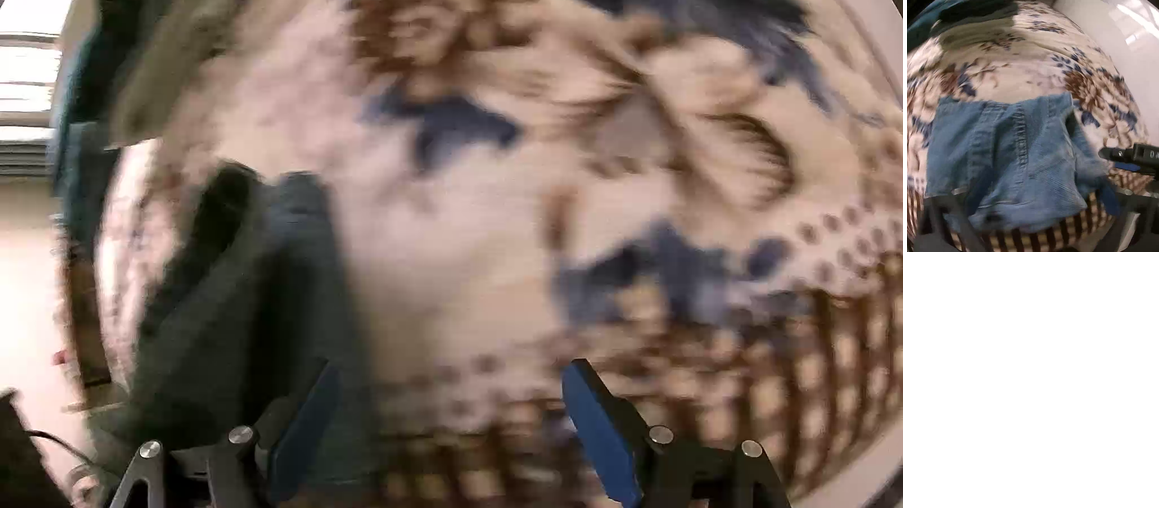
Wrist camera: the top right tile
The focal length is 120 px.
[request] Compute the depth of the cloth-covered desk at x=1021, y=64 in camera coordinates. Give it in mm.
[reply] About 273mm.
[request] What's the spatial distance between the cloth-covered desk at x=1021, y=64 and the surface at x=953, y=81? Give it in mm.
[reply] About 181mm.
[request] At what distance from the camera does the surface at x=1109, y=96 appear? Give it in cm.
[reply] About 28.4cm.
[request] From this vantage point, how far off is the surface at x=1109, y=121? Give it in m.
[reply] About 0.247m.
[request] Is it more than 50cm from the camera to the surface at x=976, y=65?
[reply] No.
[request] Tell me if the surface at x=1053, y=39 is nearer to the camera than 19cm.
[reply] No.
